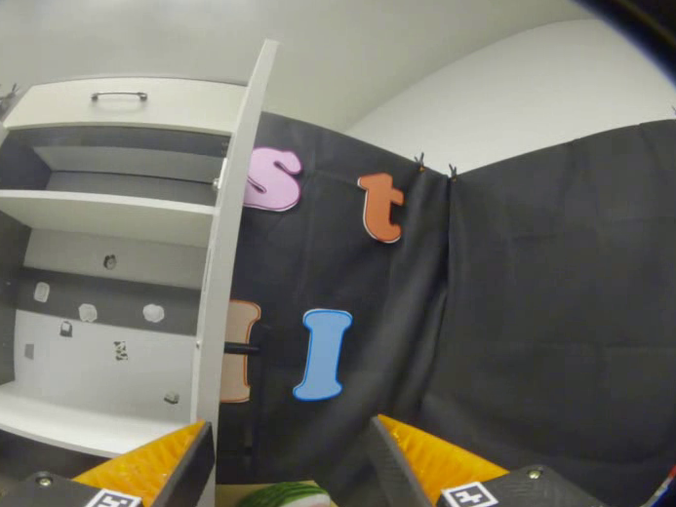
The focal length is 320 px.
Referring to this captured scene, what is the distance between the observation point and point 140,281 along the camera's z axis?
644mm

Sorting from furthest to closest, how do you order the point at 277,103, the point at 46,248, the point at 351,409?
the point at 277,103, the point at 351,409, the point at 46,248

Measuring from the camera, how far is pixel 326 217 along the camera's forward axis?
91.1cm

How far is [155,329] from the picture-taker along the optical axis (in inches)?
25.26

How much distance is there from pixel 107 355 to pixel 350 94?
1785mm

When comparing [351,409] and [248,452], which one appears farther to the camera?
[351,409]

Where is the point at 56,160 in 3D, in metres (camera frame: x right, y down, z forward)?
(-0.624, -0.283, 0.474)

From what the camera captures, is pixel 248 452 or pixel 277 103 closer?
pixel 248 452

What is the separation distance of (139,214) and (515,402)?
100.4cm

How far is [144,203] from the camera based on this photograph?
1.377 ft

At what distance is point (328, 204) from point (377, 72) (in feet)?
3.50

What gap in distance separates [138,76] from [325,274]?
73.3 cm

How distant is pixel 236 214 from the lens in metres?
0.21

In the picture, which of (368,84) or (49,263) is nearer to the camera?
(49,263)

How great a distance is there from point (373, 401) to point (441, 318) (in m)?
0.38

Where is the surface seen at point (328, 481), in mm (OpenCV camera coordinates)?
(6, 848, 781)

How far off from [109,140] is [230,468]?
3.341ft

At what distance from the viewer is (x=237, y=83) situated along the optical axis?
20.32 inches

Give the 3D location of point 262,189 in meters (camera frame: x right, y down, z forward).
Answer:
(-0.201, -0.205, 0.833)

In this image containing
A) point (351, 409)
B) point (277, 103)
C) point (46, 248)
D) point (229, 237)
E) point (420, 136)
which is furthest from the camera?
point (277, 103)

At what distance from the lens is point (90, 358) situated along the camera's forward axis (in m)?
0.54

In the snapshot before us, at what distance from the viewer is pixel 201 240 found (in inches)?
24.48

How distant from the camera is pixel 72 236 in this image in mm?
552
